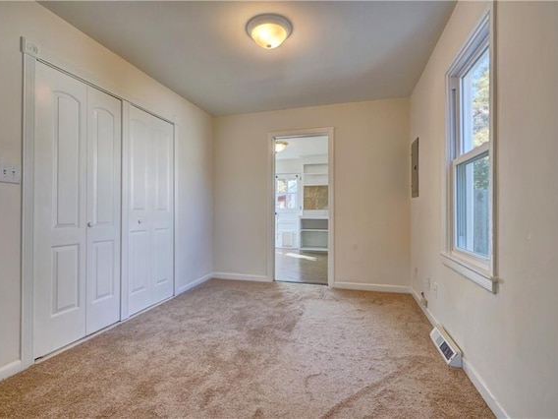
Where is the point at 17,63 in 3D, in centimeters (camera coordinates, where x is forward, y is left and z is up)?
(174, 164, 91)

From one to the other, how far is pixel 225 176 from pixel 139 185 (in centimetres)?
157

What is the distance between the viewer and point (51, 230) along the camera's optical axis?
1965 millimetres

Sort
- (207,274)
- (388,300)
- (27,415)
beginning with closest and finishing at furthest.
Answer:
(27,415)
(388,300)
(207,274)

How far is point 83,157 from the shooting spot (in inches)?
86.2

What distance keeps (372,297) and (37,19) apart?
3.87 meters

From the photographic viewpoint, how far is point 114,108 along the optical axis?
8.18 feet

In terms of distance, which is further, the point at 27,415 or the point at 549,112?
the point at 27,415

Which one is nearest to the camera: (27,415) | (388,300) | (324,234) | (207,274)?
(27,415)

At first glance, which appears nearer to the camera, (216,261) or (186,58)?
(186,58)

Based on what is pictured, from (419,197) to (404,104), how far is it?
1304mm

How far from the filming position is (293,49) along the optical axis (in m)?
2.46

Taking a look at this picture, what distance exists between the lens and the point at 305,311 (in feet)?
9.50

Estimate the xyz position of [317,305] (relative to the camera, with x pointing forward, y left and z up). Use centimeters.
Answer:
(309, -42, -103)

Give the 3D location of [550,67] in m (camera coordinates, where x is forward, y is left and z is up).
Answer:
(1.06, -0.98, 0.51)

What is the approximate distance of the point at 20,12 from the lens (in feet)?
5.77

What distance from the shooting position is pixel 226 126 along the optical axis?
425 cm

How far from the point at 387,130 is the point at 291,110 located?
1301 mm

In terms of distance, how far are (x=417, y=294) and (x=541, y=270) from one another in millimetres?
2275

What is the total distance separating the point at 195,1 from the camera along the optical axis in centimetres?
187

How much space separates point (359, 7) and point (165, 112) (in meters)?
2.23

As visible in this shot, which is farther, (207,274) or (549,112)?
(207,274)

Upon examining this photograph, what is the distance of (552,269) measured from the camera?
1.05 m
